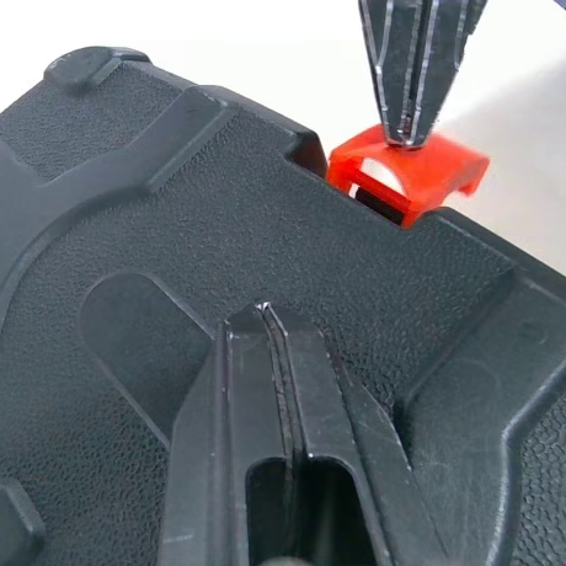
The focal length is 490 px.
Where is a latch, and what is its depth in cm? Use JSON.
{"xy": [409, 171], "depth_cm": 11.6}
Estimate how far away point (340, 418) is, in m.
0.063
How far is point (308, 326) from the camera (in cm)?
8.1
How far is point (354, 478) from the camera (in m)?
0.056
